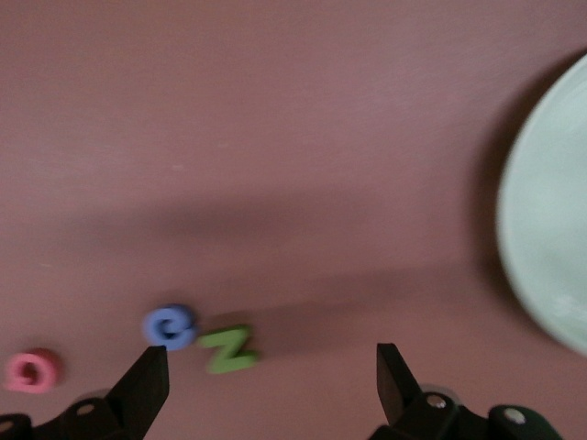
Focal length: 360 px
### Along the approach direction, how far is the green plate at (547,247) past the fingertips (inches)?
2.3

### Find the red letter. Give the pixel, then the depth in inches.
(33,370), 10.3 inches

